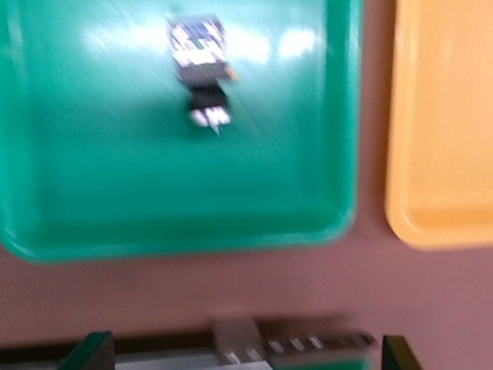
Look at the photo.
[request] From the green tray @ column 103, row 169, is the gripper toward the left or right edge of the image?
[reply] right
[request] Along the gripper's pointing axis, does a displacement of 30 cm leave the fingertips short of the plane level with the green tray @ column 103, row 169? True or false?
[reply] false
